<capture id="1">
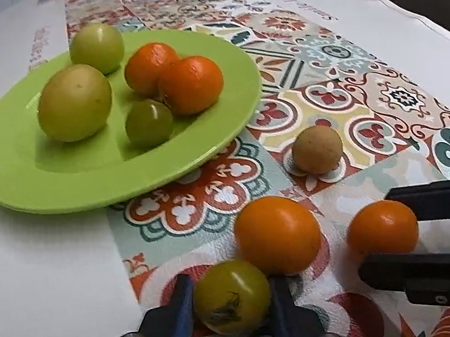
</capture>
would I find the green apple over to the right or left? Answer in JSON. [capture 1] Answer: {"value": "left"}
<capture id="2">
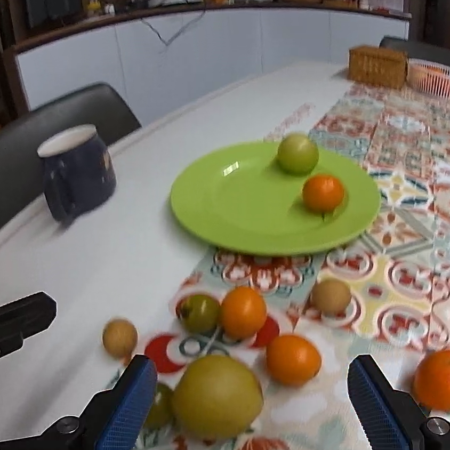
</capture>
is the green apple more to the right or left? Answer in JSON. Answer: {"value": "right"}
